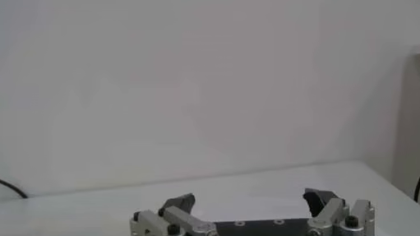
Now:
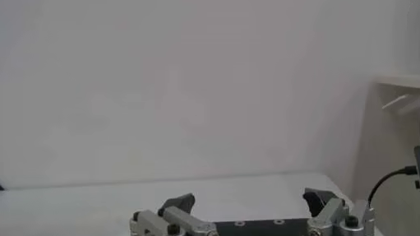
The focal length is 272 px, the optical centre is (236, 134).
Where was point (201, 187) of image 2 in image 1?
[226, 183]
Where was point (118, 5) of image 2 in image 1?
out of view
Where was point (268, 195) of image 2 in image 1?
[300, 187]
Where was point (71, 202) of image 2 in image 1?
[92, 206]
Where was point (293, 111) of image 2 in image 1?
[321, 94]
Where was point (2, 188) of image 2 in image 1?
[26, 196]
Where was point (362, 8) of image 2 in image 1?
out of view
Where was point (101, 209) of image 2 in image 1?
[122, 211]
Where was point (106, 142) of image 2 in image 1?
[124, 142]
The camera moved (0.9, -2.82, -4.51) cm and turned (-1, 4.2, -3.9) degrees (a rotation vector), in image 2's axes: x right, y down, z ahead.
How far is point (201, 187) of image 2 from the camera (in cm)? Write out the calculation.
Same point in image 1: (226, 183)
Lens distortion: small
Corrected for the turn = (226, 183) rotated by (1, -4.2, 3.9) degrees = (203, 177)
Parallax in y = 177 − 187 = -10 px
Pixels from centre = 177 − 134 = 43 px
Depth = (focal length × move down − pixels from centre × move ahead) / parallax = (272 × (-2.82) − 43 × (-4.51)) / (-10) = (-767.04 − (-193.93)) / (-10) = -573.11 / (-10) = 57.3 cm
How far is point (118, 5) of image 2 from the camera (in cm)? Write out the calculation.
Same point in image 1: out of view, so can't triangulate
Depth ≈ 50.5 cm
